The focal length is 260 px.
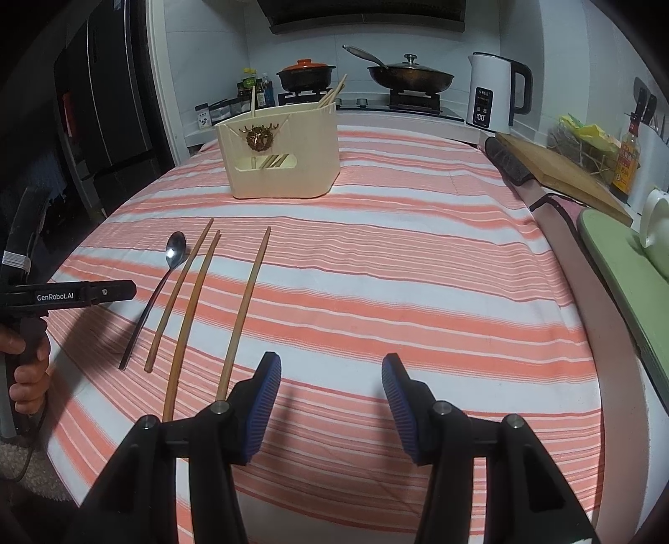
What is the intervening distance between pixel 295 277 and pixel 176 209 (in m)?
0.295

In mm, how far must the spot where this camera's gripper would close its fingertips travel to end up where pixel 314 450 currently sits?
60

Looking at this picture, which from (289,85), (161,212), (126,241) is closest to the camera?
(126,241)

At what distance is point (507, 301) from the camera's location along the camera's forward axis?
7.61 inches

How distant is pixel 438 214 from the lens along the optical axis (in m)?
0.293

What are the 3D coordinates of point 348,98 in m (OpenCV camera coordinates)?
(0.087, -0.911, 0.985)

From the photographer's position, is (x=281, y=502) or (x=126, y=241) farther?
(x=126, y=241)

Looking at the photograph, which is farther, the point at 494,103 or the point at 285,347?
the point at 494,103

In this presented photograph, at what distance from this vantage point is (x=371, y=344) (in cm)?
18.3

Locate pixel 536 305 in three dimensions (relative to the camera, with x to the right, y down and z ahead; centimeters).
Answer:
(19.2, 1.5, 18.4)

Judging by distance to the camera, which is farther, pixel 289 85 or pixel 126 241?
pixel 289 85

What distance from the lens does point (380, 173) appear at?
38.9 cm

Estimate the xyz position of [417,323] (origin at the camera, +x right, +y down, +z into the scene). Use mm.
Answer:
(67, 26, 191)

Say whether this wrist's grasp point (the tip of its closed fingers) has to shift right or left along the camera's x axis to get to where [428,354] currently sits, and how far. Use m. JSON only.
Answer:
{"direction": "right", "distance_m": 0.069}

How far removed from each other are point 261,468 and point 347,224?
252 mm

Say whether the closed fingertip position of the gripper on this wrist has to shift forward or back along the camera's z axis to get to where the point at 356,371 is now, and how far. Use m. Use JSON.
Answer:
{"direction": "forward", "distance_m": 0.039}

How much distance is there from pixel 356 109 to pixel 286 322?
77.4cm

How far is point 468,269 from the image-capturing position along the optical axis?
0.741 ft

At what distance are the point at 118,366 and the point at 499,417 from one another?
12.35 inches

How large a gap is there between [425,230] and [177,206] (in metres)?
0.398

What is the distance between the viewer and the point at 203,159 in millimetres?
567

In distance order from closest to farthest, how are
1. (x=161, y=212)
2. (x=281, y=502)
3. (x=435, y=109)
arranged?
1. (x=281, y=502)
2. (x=161, y=212)
3. (x=435, y=109)

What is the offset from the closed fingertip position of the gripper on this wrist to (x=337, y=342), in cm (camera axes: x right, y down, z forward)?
(0.4, 0.2, 5.7)

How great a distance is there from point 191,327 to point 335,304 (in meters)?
0.128

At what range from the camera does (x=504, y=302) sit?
19.3 cm

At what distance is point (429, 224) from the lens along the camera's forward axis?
28.0 centimetres

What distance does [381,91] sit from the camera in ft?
3.201
